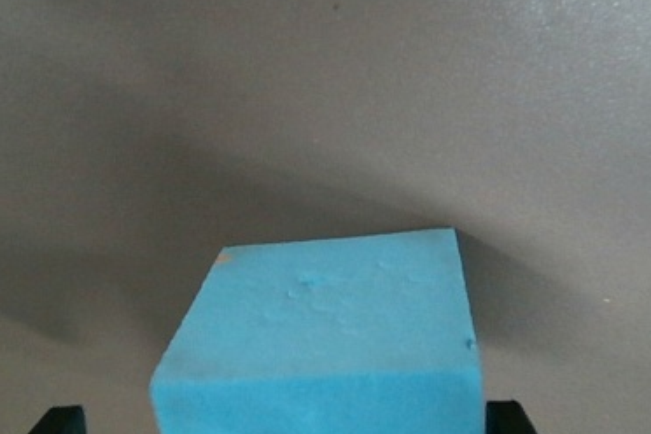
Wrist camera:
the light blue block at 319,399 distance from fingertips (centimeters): 4.5
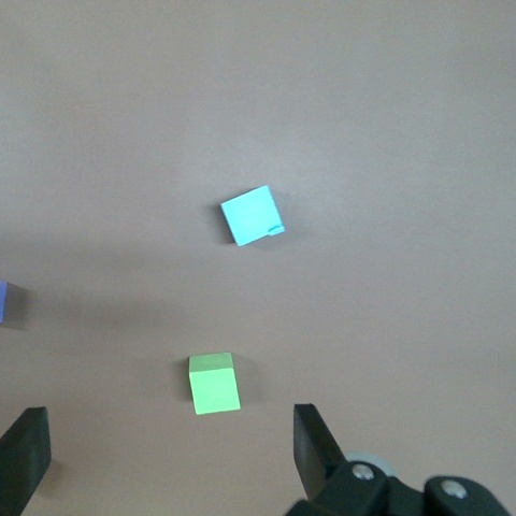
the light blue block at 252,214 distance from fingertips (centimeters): 38.8
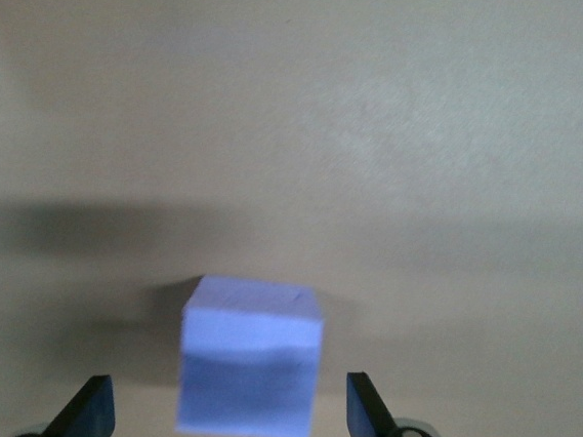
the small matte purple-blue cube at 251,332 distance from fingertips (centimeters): 2.1
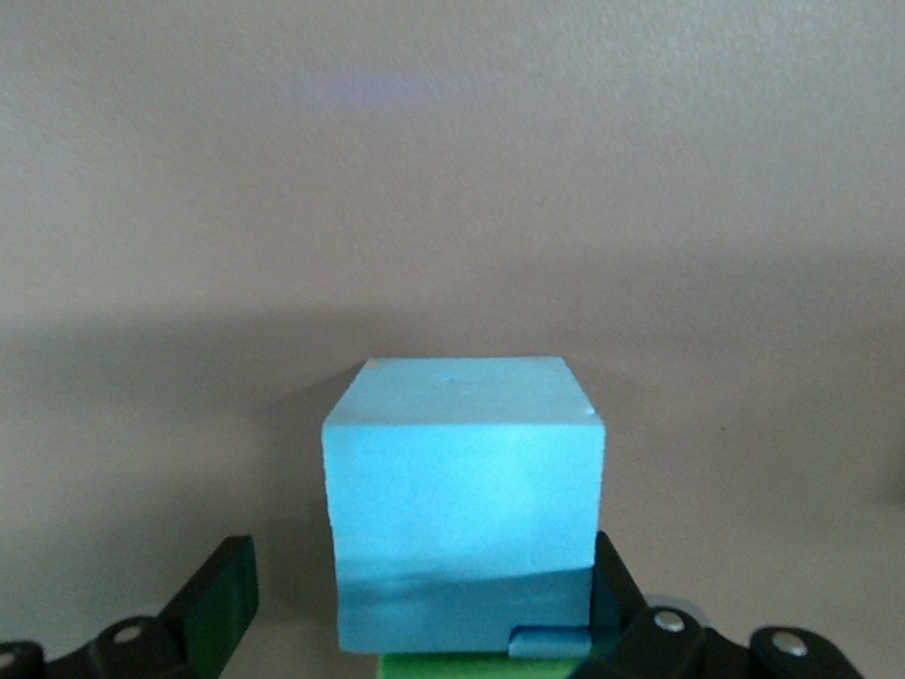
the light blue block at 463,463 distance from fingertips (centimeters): 5.4
